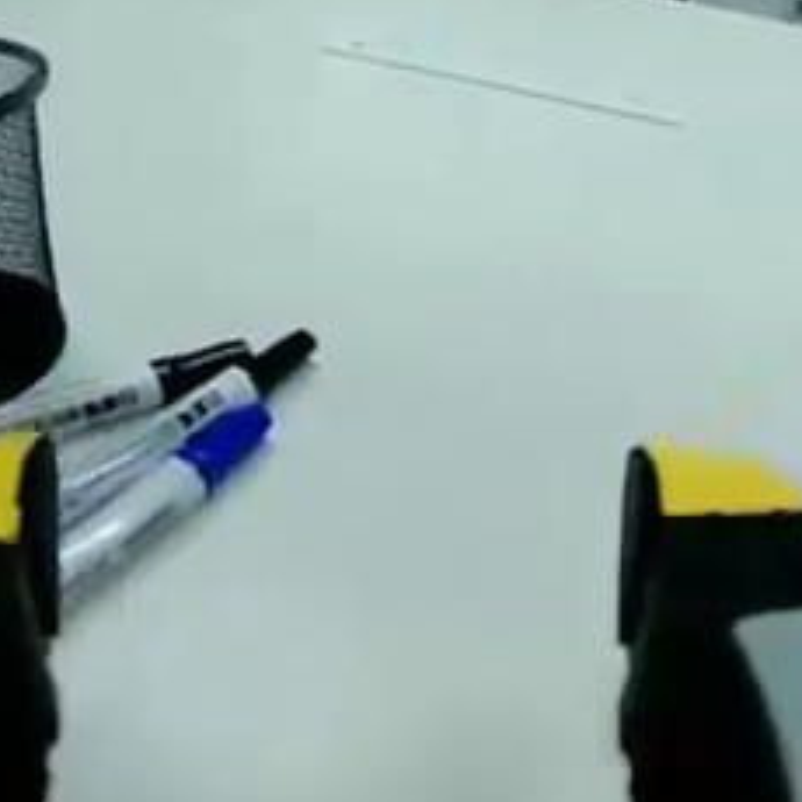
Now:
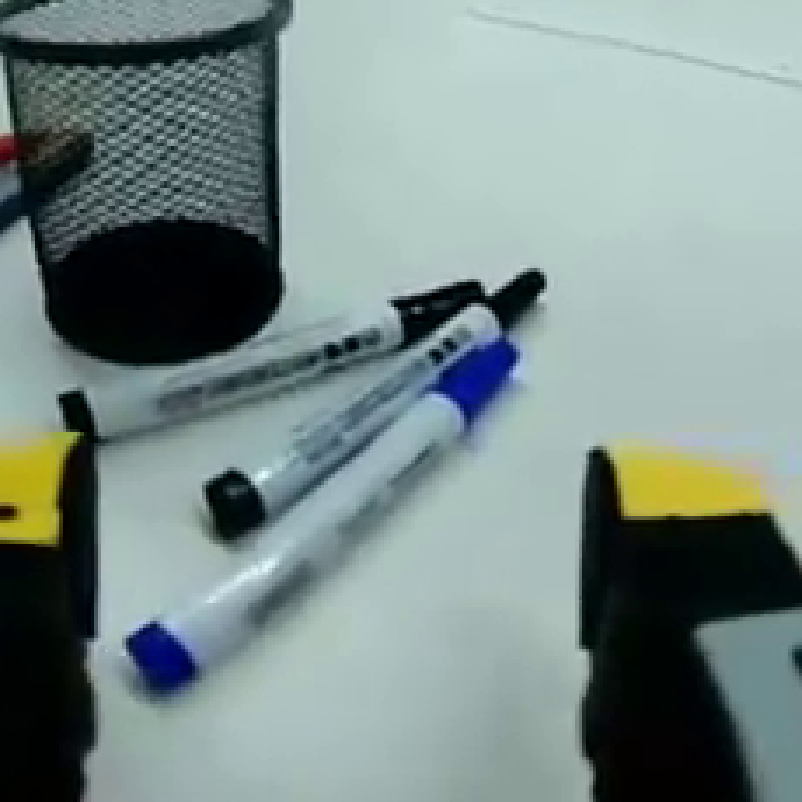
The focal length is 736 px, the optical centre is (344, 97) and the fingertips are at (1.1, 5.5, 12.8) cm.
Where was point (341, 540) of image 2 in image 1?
[72, 597]
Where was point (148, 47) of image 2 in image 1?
out of view
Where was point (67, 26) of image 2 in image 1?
out of view
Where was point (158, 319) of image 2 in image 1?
out of view
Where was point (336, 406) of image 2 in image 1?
[85, 464]
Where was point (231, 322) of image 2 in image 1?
[13, 373]
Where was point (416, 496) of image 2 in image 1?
[153, 556]
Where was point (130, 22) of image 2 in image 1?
out of view
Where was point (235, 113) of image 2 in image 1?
[2, 179]
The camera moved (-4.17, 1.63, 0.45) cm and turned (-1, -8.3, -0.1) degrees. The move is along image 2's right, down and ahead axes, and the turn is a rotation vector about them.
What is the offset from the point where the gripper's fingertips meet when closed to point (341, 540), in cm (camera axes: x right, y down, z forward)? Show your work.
In image 1: (72, 597)
Lens distortion: too large to triangulate
Estimated depth ≈ 14.0 cm
Right of the camera ≈ -0.1 cm
Down from the camera ≈ 9.7 cm
From the fingertips = (right, down, depth) - fingertips = (-0.1, 9.7, 14.0) - (1.1, 5.5, 12.8) = (-1.2, 4.2, 1.2) cm
Between the fingers? no
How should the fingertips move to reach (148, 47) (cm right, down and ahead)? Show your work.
In image 1: out of view, so can't triangulate
Estimated depth ≈ 16.7 cm
Right of the camera ≈ -4.6 cm
Down from the camera ≈ -1.2 cm
From the fingertips = (right, down, depth) - fingertips = (-4.6, -1.2, 16.7) - (1.1, 5.5, 12.8) = (-5.7, -6.7, 3.9) cm
Between the fingers? no
